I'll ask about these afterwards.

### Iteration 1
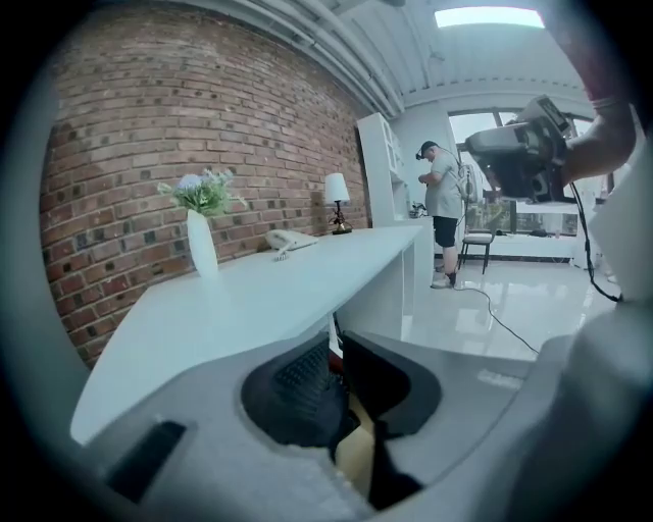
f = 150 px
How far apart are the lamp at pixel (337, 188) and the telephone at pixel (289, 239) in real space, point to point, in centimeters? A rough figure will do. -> 51 cm

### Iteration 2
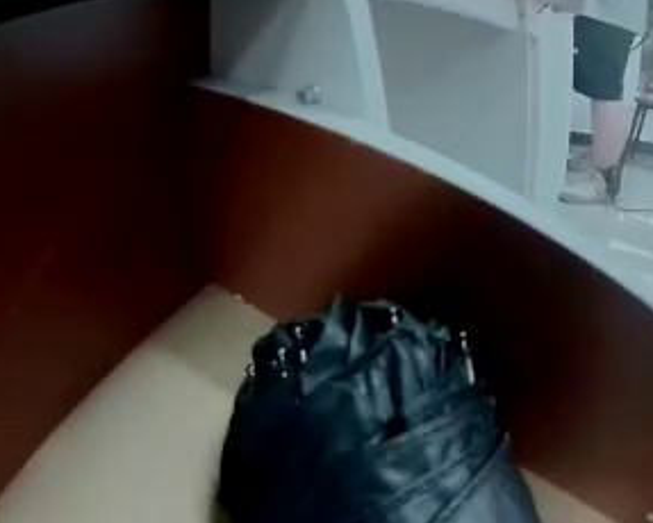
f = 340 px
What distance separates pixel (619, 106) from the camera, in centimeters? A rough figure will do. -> 113 cm
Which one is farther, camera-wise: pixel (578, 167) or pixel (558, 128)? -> pixel (578, 167)
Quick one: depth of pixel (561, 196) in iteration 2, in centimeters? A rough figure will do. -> 135 cm
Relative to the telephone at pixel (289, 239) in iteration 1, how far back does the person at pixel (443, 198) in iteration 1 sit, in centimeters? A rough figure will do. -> 61 cm
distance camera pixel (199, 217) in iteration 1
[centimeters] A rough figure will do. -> 37 cm
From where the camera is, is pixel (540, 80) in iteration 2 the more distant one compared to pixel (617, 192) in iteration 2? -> no
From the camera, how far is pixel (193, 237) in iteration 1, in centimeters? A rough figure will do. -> 37 cm
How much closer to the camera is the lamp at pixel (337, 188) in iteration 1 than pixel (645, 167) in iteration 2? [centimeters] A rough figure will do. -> 75 cm
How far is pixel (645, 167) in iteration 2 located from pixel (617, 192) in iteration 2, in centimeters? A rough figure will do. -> 80 cm
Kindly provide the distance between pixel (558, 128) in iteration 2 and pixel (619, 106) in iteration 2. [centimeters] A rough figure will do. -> 30 cm
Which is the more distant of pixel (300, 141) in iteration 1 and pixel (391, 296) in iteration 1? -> pixel (300, 141) in iteration 1
